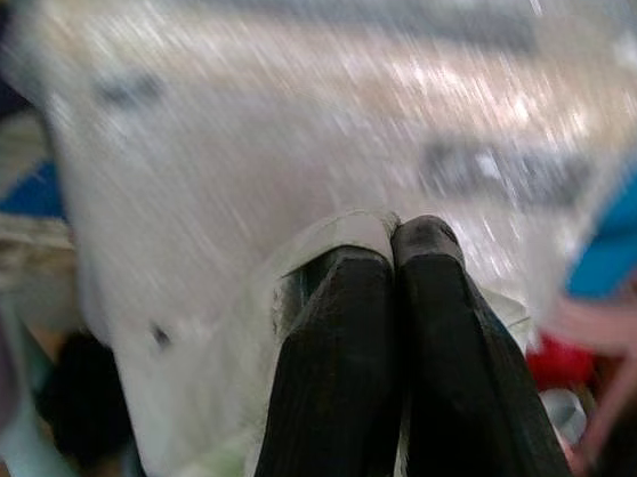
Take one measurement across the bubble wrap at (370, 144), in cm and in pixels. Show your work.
Physical span ~ 50.7 cm
Endpoints: (76, 235), (631, 64)
Span in pixels = sqrt((631 - 76)**2 + (235 - 64)**2) = 581 px
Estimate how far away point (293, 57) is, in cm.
34.6
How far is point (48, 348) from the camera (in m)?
0.912
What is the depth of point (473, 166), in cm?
37.6
